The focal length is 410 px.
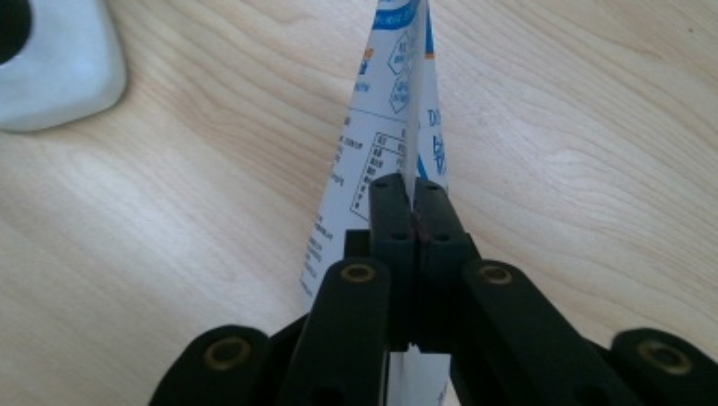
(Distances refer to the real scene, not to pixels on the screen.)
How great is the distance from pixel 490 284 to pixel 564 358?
19 mm

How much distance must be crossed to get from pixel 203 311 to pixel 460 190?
0.145 meters

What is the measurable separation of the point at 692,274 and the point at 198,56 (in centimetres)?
28.6

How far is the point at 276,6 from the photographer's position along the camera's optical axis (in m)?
0.207

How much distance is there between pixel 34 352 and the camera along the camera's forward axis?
0.205 meters

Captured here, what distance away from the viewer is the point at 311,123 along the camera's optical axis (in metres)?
0.208

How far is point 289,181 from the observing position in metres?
0.208

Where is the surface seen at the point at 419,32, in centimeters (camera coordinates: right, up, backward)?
(1.6, 4.6, -10.8)

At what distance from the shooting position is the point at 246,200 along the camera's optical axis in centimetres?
20.7

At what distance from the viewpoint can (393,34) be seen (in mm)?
133

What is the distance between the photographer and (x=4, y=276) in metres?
0.204

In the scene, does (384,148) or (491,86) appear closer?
(384,148)

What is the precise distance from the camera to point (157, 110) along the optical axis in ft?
0.676

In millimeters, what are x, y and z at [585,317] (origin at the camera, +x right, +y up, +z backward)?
(120, -61, -212)

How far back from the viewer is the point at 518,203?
0.692 feet

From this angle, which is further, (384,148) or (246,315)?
(246,315)

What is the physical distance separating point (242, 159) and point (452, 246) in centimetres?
15.4

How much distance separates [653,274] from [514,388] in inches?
8.31

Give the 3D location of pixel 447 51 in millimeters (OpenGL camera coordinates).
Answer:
(46, 80, -210)

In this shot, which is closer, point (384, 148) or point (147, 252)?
point (384, 148)

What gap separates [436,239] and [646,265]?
7.64 inches
